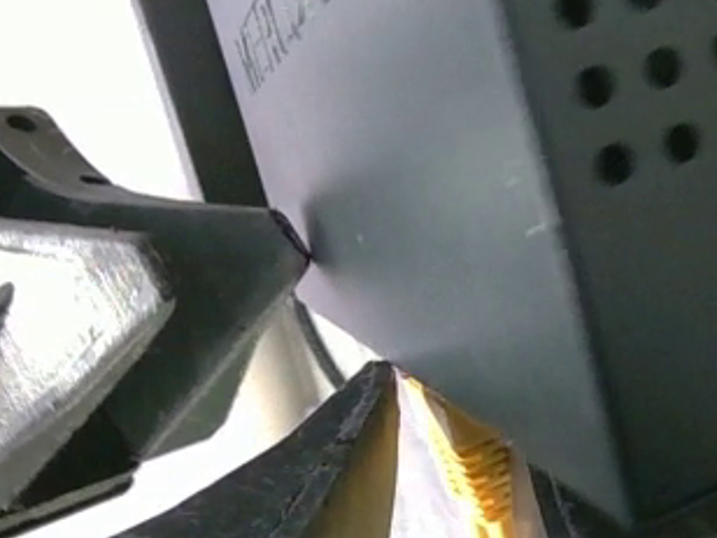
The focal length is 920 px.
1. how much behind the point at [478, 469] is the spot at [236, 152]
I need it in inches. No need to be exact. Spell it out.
six inches
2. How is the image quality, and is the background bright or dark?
The image is somewhat soft and grainy, with a bright, washed-out background.
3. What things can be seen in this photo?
A dark grey box with round holes and some lettering, dark gripper parts, and a ribbed yellow-orange object are in view.
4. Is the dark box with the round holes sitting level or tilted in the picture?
The box appears tilted in the picture.
